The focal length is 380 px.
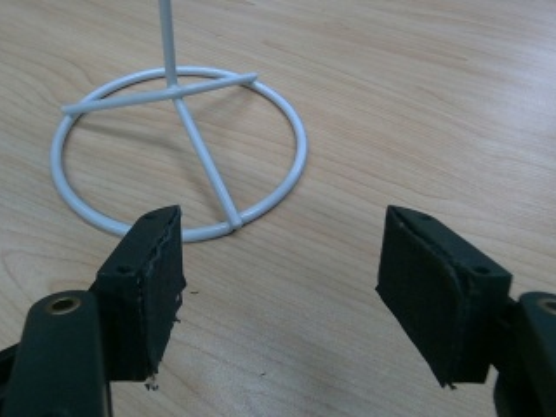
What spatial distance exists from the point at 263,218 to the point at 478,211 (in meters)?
0.108

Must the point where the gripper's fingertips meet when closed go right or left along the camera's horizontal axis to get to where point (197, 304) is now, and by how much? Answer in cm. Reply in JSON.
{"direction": "left", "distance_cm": 3.2}

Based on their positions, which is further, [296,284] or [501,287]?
[296,284]

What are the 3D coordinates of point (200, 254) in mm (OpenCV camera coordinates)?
(-34, 20, 162)

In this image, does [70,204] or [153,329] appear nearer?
[153,329]

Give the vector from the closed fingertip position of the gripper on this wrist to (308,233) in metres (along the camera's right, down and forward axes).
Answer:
(0.013, 0.005, 0.062)

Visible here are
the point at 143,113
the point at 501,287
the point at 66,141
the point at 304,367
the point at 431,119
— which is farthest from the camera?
the point at 431,119

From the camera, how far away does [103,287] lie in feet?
0.216

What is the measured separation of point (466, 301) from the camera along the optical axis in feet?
0.231

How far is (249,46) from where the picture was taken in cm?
27.5

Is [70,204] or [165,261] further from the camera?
[70,204]

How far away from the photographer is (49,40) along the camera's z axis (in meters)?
0.258

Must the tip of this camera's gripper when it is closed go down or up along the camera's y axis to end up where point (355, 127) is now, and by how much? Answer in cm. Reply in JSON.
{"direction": "up", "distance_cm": 5.4}

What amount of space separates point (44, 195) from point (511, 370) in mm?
188

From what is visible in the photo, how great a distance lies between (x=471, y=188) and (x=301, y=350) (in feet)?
0.419

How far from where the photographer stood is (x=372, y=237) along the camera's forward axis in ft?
0.582

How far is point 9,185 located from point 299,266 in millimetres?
146

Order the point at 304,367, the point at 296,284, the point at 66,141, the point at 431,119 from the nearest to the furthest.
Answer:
the point at 304,367
the point at 296,284
the point at 66,141
the point at 431,119

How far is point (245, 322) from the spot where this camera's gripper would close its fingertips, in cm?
5.2

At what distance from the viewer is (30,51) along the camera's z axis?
0.812 ft

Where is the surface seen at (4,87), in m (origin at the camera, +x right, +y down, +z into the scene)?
(-0.170, -0.075, 0.220)

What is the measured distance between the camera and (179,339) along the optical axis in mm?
139

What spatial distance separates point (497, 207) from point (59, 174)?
8.58 inches

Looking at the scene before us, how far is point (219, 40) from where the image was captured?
276mm

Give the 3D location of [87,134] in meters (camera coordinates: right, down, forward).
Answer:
(-0.105, -0.041, 0.201)

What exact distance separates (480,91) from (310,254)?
0.185 m

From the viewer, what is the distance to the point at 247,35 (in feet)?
0.934
